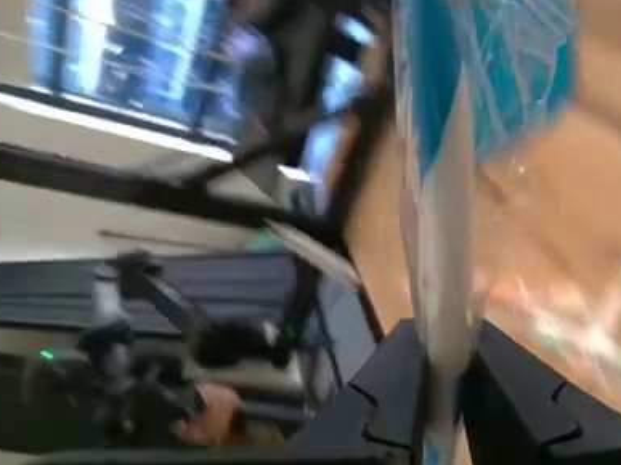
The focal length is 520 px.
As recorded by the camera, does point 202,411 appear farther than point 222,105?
No

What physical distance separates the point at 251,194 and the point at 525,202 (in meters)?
0.415

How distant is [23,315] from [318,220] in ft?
8.083

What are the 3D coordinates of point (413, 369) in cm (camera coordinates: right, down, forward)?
(1.6, 2.1, 7.7)

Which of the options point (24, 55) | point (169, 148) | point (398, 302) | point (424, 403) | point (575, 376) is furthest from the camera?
point (169, 148)

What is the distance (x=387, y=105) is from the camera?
2.254 feet

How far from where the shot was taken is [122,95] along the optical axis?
11.641 ft

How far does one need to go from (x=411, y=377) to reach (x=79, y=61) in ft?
12.210

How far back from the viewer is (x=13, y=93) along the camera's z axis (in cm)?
338.2

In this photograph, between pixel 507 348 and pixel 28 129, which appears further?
pixel 28 129

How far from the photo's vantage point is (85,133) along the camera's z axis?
3.497 m

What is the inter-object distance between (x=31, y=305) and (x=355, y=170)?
2557 mm

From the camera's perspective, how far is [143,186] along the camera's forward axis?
2.254 ft

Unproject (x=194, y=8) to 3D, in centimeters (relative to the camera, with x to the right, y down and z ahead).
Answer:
(-68.1, -136.0, 335.2)

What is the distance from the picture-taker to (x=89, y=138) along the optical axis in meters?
3.504

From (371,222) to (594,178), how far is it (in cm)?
36.8

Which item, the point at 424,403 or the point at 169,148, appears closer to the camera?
the point at 424,403

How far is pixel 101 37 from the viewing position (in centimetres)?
333.4

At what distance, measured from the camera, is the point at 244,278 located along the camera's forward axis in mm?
3300

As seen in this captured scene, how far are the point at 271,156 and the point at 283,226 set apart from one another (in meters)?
0.102

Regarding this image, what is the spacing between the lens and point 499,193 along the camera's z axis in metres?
0.438

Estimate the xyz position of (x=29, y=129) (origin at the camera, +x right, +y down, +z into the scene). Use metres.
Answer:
(-1.637, -0.611, 3.409)

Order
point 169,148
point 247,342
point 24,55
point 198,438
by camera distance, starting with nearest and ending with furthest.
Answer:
point 198,438 → point 247,342 → point 24,55 → point 169,148
